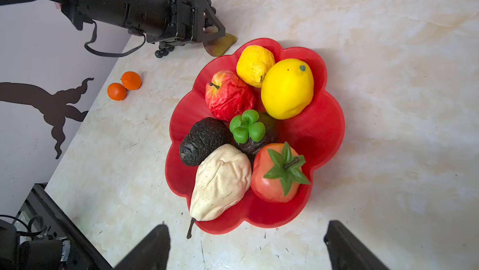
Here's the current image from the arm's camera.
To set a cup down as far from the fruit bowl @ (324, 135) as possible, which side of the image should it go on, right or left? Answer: left
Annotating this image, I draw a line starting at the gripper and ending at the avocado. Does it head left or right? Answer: left
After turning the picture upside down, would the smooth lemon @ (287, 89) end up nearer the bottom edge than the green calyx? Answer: yes
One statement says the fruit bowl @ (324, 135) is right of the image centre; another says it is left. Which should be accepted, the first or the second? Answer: the first
